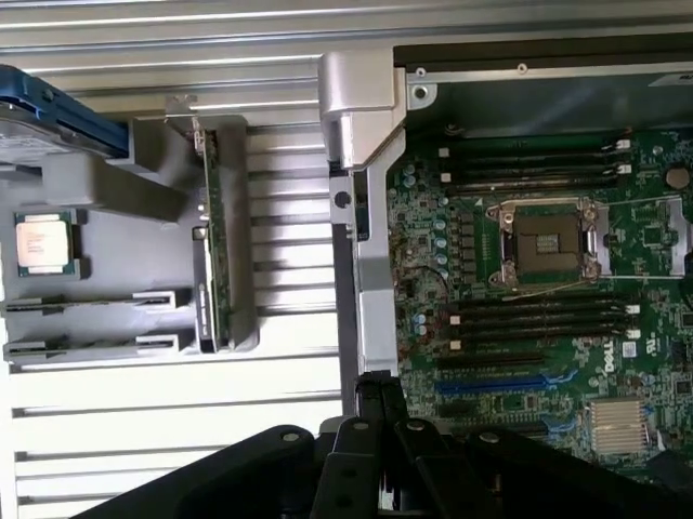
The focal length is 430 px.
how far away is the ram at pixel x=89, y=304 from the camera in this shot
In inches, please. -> 13.5 inches.
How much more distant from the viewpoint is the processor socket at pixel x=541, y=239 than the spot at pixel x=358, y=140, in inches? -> 5.8 inches.
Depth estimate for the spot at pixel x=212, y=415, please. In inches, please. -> 15.0 inches.
